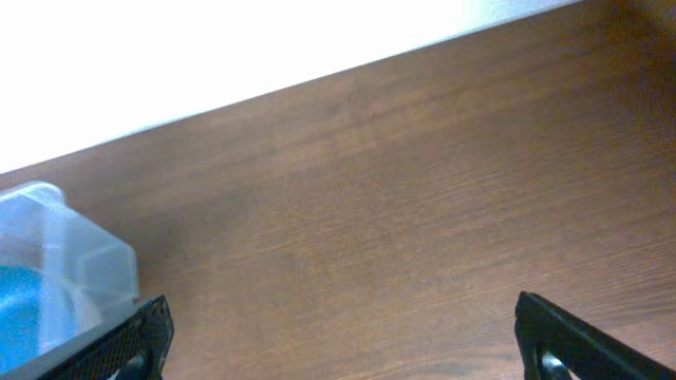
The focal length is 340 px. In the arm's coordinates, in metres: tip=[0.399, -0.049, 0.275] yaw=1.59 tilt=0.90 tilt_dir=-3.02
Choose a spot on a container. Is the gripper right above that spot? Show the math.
Container: pixel (69, 280)
Where the gripper would land: (368, 347)
Gap right in the picture ≈ -0.254 m
Gap up in the picture ≈ 0.048 m
Picture right, in the arm's axes = (cos(yaw), sin(yaw)) = (cos(1.59), sin(1.59)) = (-0.019, 1.000)
Picture up, in the arm's axes = (-sin(yaw), cos(yaw)) = (-1.000, -0.019)
Move = gap right × picture right + gap up × picture up = -0.254 × (-0.019, 1.000) + 0.048 × (-1.000, -0.019) = (-0.043, -0.255) m
Target = tip + move = (0.399, -0.049) + (-0.043, -0.255) = (0.356, -0.304) m
Distance to move = √((-0.043)² + (-0.255)²) = 0.259 m
Lined up (within 0.02 m)? 0.259 ≥ 0.02, so no
